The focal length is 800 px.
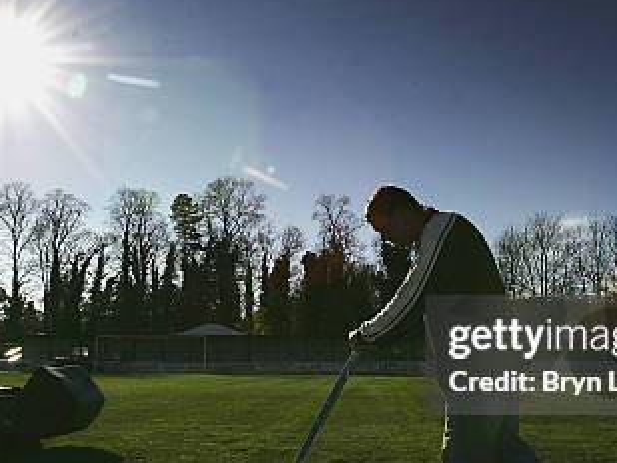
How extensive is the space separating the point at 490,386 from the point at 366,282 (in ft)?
191

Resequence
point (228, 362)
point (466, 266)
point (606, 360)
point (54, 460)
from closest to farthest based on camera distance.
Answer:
point (466, 266), point (54, 460), point (606, 360), point (228, 362)

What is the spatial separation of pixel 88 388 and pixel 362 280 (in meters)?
53.1

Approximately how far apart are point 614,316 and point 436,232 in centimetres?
2790

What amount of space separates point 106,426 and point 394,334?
8.76m

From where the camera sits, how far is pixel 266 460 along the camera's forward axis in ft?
27.2

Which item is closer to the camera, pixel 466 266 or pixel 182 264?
pixel 466 266

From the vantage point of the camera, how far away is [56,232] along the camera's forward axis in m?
70.0

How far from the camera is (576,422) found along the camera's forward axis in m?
12.3

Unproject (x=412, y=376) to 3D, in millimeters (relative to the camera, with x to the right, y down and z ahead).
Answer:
(5004, 6979, 38425)

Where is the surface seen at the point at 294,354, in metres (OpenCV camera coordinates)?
(-0.88, 7.80, 50.65)

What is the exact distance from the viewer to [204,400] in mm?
17760

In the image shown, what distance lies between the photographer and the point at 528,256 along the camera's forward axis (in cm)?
7170

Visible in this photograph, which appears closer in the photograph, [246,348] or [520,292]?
[246,348]

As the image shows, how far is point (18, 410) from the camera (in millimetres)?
8854

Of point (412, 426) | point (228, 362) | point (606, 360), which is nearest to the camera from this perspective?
point (412, 426)

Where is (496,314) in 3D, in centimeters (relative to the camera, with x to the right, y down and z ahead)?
(99, 44, 421)

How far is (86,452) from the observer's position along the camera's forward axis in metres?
8.95

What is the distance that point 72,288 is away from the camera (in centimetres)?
6868

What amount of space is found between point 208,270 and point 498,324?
65.0m

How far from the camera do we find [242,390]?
22539 millimetres

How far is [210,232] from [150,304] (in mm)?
8067

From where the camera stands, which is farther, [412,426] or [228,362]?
[228,362]
